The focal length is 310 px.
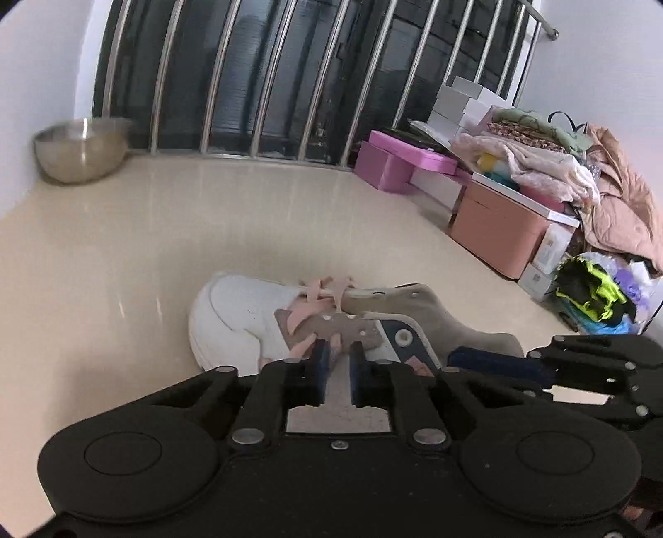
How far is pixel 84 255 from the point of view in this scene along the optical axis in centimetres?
26.9

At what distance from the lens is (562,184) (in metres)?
0.415

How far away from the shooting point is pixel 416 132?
812 mm

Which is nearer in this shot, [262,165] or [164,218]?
[164,218]

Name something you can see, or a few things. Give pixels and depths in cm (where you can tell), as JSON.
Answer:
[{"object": "grey eyelet panel", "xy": [352, 328]}, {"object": "beige tongue", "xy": [419, 306], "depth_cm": 17.7}, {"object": "salmon bin", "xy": [497, 231], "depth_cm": 50.9}, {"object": "white sneaker", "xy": [245, 311]}]

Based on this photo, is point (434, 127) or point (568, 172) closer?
point (568, 172)

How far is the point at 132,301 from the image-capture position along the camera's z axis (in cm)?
24.3

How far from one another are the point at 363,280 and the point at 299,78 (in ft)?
2.019

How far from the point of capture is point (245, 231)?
1.356 ft

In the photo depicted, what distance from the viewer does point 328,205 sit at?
0.573m

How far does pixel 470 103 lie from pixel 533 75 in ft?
1.837

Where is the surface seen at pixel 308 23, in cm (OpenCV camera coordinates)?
(-8.1, -64.9, 60.3)

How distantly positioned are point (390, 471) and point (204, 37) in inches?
32.44

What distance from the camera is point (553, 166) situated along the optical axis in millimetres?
427

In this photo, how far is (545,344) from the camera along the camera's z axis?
1.180ft

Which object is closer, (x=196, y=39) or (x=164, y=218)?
(x=164, y=218)

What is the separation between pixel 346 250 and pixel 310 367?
0.340 metres

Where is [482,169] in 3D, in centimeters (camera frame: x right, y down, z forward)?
(30.5, -21.9, 58.1)
